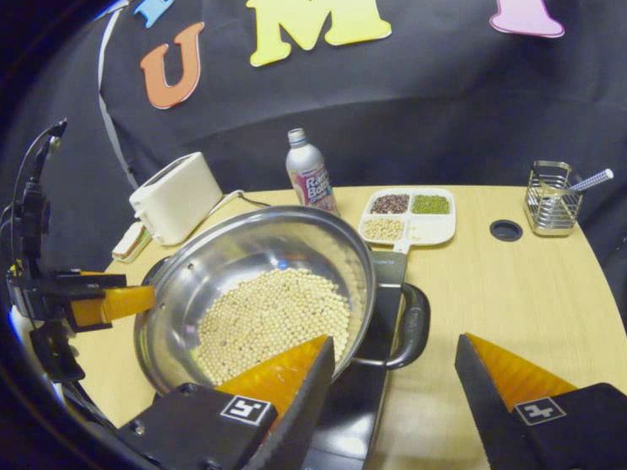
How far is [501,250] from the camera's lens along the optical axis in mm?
326

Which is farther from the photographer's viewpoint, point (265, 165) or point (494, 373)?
point (265, 165)

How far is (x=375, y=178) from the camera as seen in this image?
0.666 m

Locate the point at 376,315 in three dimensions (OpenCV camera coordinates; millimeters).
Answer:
(63, 96, 272)

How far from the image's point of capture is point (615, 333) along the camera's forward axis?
14.5 cm

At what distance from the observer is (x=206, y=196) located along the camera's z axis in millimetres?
699

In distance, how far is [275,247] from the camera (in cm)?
34.9

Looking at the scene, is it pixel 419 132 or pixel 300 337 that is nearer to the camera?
pixel 300 337

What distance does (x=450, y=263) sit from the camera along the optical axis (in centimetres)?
34.2

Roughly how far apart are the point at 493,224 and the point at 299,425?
0.427 metres

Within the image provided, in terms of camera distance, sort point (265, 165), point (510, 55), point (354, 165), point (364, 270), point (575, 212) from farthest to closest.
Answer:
point (265, 165) > point (354, 165) > point (510, 55) > point (575, 212) > point (364, 270)

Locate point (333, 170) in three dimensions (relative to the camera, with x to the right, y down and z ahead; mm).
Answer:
(47, -189, 697)

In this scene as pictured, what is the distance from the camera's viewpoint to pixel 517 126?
16.70 inches

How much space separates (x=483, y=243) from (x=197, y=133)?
0.864 metres

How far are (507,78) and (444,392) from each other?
634mm

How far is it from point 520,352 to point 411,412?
0.455 ft

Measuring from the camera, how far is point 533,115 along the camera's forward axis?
1.273ft
